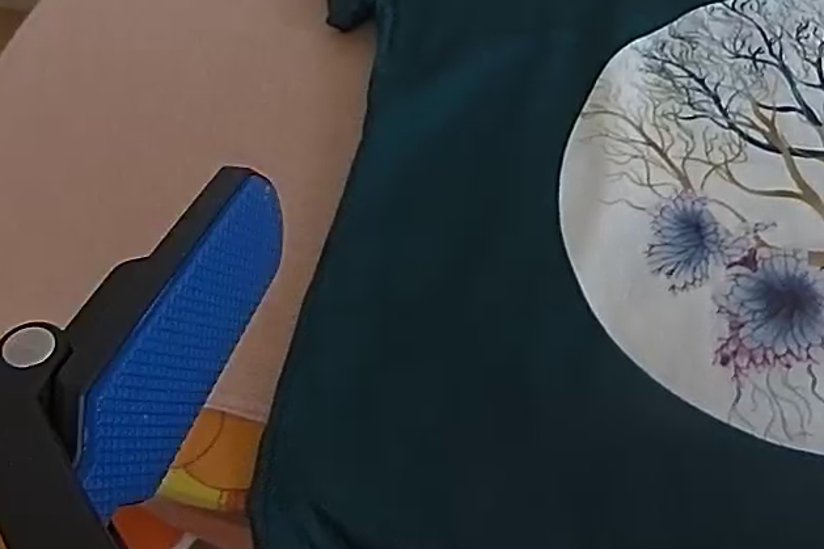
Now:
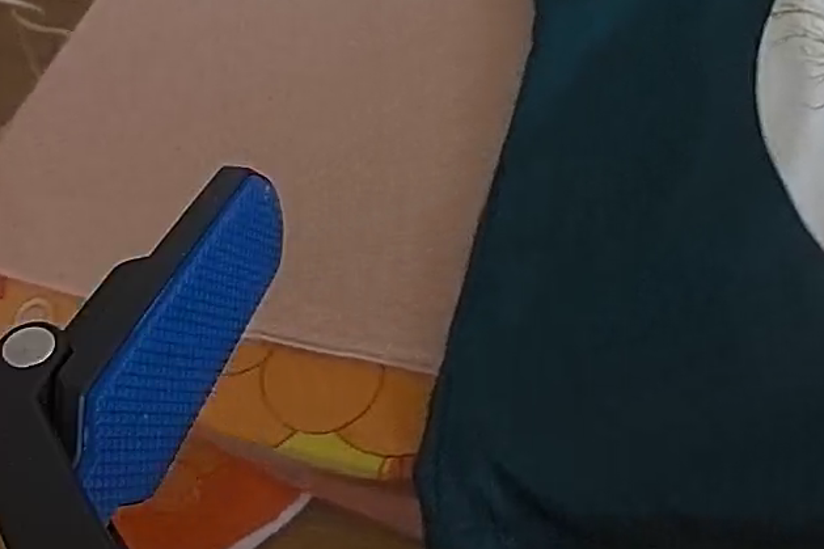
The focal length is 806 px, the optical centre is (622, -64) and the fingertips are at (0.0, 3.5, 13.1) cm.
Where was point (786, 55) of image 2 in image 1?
[589, 153]
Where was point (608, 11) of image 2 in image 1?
[435, 106]
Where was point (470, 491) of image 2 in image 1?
[294, 524]
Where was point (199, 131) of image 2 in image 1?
[79, 198]
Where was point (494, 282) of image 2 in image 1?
[317, 347]
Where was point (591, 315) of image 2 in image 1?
[398, 379]
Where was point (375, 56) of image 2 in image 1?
[229, 140]
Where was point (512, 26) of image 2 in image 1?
[347, 119]
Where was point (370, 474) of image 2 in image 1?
[211, 505]
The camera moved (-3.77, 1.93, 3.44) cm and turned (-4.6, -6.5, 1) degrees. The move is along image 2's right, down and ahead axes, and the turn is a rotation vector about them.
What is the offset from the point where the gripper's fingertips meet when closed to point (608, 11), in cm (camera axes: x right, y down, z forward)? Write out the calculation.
In image 1: (435, 106)
Lens distortion: too large to triangulate
Depth by eye ~ 33.3 cm
Right of the camera = (x - centre x) * depth / focal length = (608 - 622) * 33.3 / 806 = -0.6 cm
Down from the camera = (y - centre y) * depth / focal length = (11 - (-64)) * 33.3 / 806 = 3.1 cm
From the fingertips = (right, down, depth) - fingertips = (-0.6, 3.1, 33.3) - (0.0, 3.5, 13.1) = (-0.6, -0.4, 20.2) cm
Is that point where the fingertips would close? no
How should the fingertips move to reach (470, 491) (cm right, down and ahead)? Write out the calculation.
In image 1: (294, 524)
Lens distortion: too large to triangulate
Depth by eye ~ 18.6 cm
Right of the camera ~ -4.3 cm
Down from the camera ~ 15.8 cm
From the fingertips = (right, down, depth) - fingertips = (-4.3, 15.8, 18.6) - (0.0, 3.5, 13.1) = (-4.3, 12.3, 5.5) cm
Is that point where the fingertips would close? no
